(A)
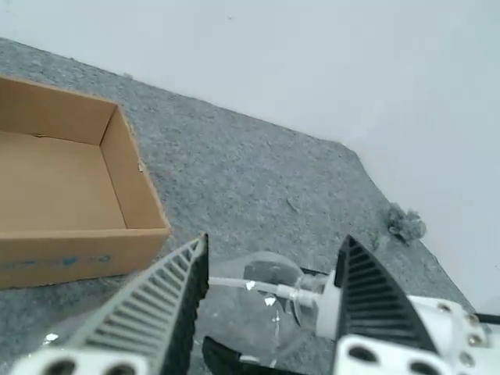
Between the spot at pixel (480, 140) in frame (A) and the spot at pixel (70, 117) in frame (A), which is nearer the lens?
the spot at pixel (70, 117) in frame (A)
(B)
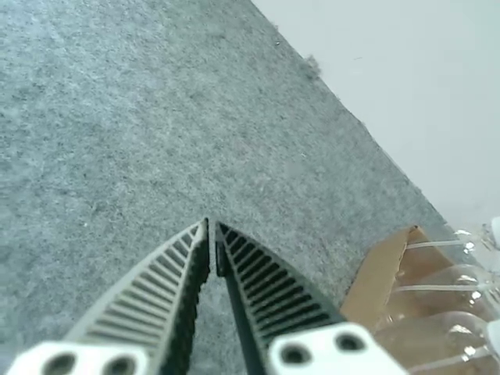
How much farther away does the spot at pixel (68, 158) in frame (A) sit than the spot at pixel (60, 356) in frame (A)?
roughly 30.0 cm
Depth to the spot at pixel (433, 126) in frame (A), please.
roughly 73.0 cm
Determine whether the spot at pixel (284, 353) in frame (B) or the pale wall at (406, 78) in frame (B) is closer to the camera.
the spot at pixel (284, 353) in frame (B)
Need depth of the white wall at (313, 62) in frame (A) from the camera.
roughly 67.0 cm
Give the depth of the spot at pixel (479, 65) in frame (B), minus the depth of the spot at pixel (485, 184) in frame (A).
-29.4 cm
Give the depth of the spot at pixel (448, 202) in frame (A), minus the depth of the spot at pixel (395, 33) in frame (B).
30.7 cm
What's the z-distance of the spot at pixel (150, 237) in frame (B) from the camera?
roughly 20.1 cm
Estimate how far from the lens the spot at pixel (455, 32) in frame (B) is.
roughly 35.6 cm
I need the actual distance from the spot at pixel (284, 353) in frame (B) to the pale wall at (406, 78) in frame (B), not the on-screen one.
roughly 40.3 cm
